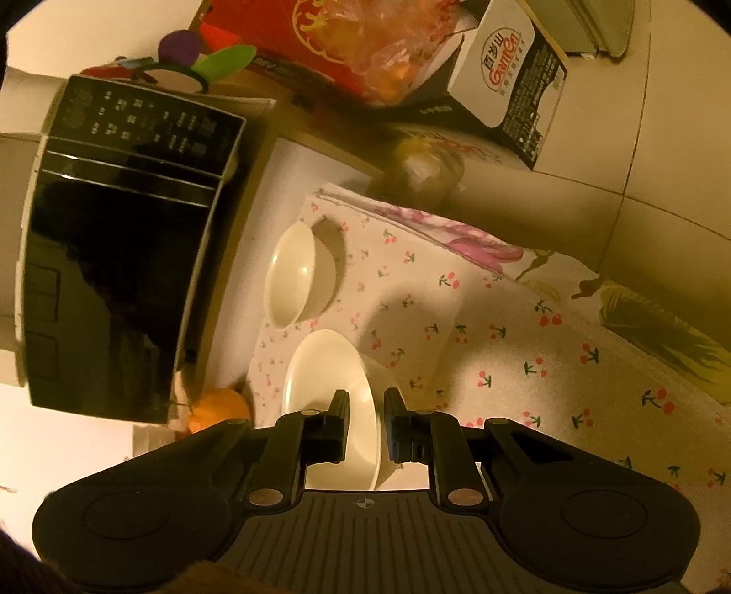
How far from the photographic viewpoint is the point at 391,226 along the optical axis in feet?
0.90

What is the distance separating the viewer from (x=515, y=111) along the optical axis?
0.41 metres

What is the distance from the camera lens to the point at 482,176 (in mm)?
577

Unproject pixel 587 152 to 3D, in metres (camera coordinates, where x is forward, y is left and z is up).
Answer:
(0.410, -0.347, 0.256)

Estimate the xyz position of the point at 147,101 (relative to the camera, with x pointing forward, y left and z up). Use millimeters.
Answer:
(252, 232, 227)

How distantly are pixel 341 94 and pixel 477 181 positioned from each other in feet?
0.98

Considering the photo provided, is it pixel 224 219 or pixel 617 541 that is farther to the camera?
pixel 224 219

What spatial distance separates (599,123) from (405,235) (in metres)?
0.44

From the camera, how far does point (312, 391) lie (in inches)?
7.74

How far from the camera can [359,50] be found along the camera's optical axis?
0.40 m

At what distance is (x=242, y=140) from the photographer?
39.1cm

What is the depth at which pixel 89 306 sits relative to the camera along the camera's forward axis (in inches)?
11.94

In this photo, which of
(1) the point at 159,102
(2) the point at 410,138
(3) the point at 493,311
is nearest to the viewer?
(3) the point at 493,311

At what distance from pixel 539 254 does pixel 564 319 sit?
5.2 centimetres

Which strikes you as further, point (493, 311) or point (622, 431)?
point (493, 311)

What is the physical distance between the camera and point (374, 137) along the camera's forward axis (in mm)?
641

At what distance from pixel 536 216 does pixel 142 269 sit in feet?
1.84

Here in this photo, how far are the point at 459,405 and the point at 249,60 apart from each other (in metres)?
0.44

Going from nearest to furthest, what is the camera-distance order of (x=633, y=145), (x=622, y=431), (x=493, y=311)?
(x=622, y=431) → (x=493, y=311) → (x=633, y=145)

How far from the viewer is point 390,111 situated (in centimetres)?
47.7

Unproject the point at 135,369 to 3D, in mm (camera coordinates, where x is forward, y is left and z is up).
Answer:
(371, 305, -71)

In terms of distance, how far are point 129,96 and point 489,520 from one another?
16.71 inches

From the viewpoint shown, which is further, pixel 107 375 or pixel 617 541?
pixel 107 375
